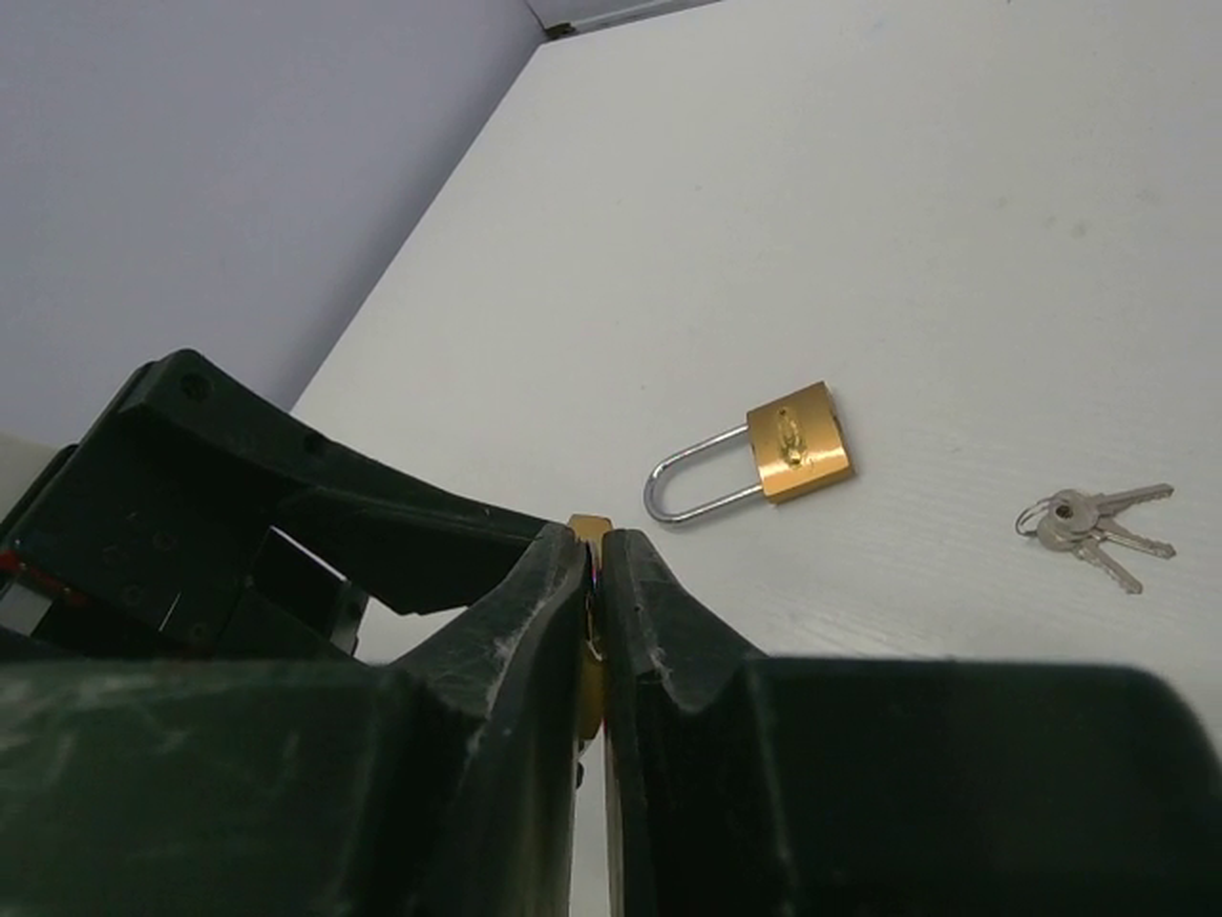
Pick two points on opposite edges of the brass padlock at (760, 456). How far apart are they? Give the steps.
True size ≈ 11.7 cm
Opposite edges: (645, 498), (841, 427)
Size in the image = √((841 - 645)² + (498 - 427)²) = 208 px
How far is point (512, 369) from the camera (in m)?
0.574
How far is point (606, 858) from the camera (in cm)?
34.4
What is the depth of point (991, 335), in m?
0.368
